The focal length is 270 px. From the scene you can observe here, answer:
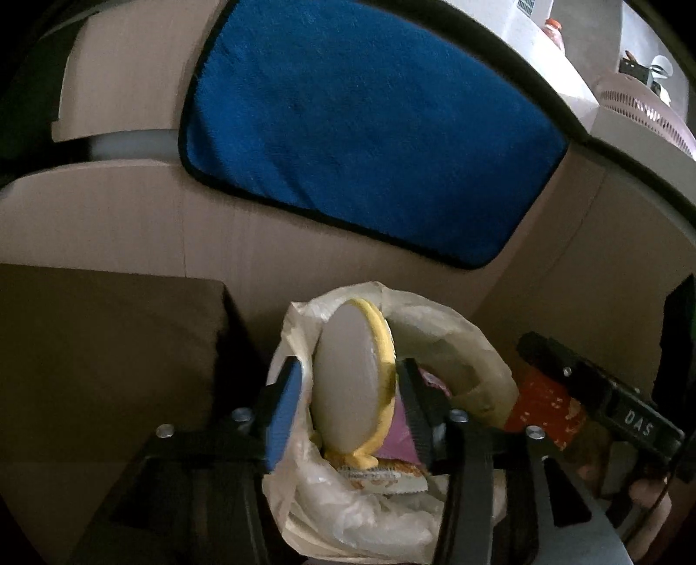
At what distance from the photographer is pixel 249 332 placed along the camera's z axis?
1.005 feet

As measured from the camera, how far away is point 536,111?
179 millimetres

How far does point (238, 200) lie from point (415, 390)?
0.196 meters

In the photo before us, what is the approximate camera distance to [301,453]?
0.396ft

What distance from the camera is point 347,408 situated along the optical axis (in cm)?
13.6

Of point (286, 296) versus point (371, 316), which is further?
point (286, 296)

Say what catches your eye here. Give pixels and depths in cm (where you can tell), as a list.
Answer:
- dark brown box (108, 370)
- pale plastic bag (452, 343): 26.1 cm
- blue towel (370, 130): 18.0 cm
- pink colander (643, 117)

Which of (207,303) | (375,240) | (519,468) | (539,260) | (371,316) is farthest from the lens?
(539,260)

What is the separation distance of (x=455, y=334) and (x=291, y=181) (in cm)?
21.3

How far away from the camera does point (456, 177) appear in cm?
22.3

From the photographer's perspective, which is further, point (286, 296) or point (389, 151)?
point (286, 296)

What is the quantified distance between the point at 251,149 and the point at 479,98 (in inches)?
7.84

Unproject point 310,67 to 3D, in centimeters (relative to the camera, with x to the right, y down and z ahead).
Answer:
(-2.7, -15.9, 13.7)

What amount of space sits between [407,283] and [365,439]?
217mm

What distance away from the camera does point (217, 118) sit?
0.473 feet

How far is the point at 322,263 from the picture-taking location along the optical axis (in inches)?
10.48

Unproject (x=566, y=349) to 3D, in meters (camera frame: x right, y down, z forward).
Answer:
(0.128, 0.033, 0.116)

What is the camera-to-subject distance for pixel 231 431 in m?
0.073
